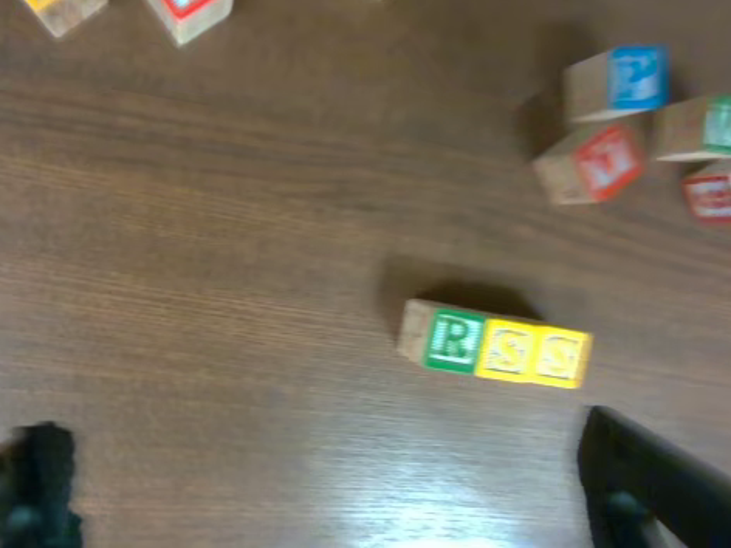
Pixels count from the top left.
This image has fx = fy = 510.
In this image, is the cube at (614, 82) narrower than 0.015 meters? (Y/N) N.
